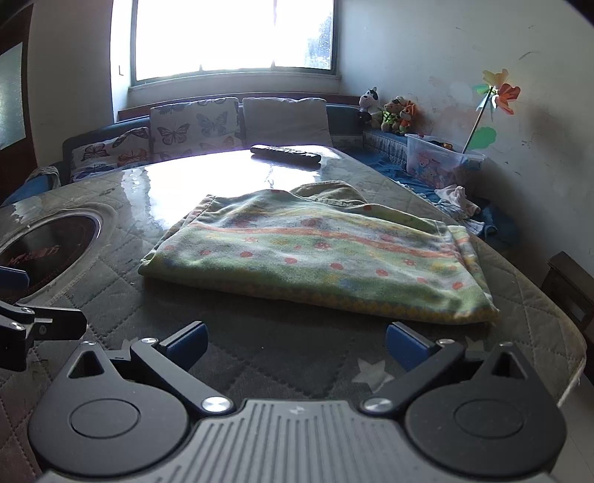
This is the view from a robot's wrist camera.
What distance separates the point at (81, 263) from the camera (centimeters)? about 23.9 cm
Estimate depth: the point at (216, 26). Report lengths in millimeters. about 1885 mm
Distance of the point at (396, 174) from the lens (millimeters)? about 1458 mm
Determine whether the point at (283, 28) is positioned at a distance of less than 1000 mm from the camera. no
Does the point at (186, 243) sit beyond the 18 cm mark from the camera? yes
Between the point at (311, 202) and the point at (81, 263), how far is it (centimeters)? about 27.7 cm
